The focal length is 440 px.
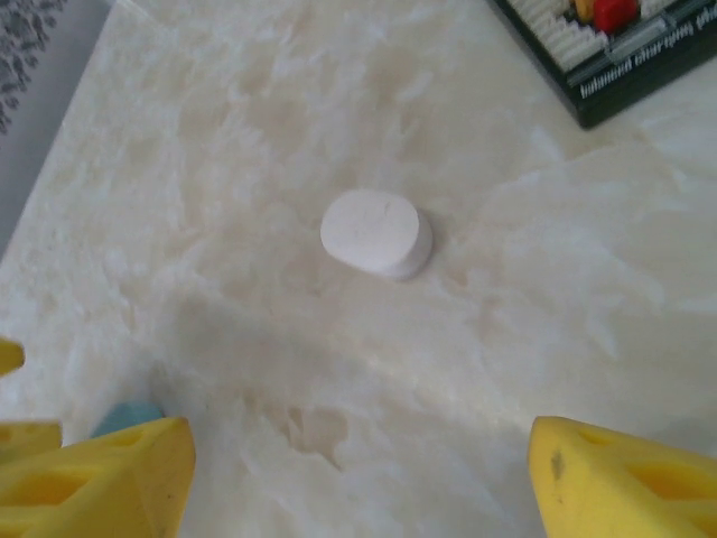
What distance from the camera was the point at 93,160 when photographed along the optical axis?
47.1cm

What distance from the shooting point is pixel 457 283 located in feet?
0.705

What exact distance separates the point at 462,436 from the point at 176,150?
0.335 m

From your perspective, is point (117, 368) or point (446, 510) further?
point (117, 368)

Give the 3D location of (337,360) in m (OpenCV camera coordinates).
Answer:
(-0.011, 0.047, 0.239)

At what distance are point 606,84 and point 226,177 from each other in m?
0.256

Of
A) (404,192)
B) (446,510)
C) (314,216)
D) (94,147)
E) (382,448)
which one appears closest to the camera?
(446,510)

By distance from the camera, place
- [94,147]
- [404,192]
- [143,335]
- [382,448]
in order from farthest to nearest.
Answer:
[94,147] → [143,335] → [404,192] → [382,448]

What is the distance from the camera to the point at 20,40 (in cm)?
54.9

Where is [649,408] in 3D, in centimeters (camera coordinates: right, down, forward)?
(10.8, 5.0, 16.2)

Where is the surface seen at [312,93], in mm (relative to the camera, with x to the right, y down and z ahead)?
(-33, -128, 312)

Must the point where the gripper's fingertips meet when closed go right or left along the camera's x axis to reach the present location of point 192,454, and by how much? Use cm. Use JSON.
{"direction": "left", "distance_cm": 3.7}

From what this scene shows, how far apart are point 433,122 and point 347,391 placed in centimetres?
15.6

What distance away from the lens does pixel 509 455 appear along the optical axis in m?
0.182

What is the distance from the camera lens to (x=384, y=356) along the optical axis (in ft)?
0.735

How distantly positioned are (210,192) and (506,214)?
23.1cm

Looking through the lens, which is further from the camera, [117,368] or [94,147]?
[94,147]

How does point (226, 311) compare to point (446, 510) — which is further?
point (226, 311)

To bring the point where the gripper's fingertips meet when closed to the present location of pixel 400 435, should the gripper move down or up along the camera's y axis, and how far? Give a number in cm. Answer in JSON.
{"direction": "down", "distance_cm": 4.1}

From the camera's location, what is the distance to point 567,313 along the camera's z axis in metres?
0.185

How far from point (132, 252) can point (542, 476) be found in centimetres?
37.5

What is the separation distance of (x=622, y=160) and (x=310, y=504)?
0.220 meters

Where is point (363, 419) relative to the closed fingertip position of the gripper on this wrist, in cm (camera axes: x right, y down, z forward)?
(0.2, 3.8, 12.7)

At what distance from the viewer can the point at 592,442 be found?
0.078m

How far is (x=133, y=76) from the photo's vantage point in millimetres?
477

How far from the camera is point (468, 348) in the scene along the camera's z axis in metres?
0.203

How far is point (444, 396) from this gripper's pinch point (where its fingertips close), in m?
0.118
